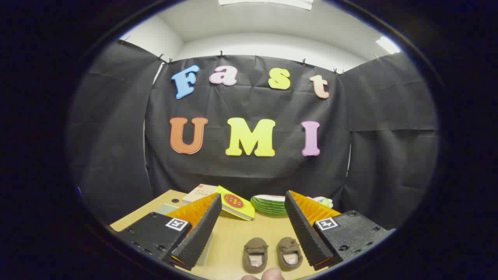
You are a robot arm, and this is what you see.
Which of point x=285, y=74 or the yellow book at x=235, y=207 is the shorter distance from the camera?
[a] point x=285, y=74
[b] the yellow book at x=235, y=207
[b]
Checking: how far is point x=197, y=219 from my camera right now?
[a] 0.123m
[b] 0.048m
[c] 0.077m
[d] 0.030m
[c]
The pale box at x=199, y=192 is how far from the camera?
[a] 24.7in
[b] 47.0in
[a]
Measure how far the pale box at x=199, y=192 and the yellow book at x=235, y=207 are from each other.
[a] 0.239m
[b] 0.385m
[a]
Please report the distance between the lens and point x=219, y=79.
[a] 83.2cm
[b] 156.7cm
[a]
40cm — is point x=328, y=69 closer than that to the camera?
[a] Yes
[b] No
[b]
